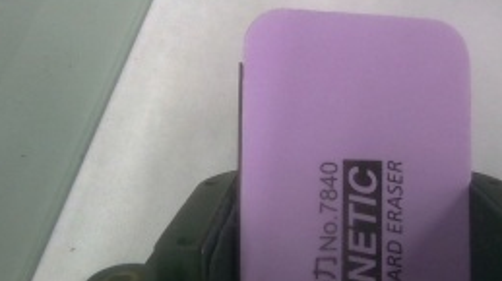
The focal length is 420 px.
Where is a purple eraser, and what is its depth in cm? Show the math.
Pixel: (355, 152)
Edge pixels: (241, 209), (468, 209)
Size in pixels = 468 - 241 = 227 px
Physical size ≈ 4.3 cm
Distance from the camera = focal length × physical size / size in pixels = 420 × 4.3 / 227 = 8.0 cm
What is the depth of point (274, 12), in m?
0.08
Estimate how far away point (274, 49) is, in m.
0.08
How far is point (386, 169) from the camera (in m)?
0.08
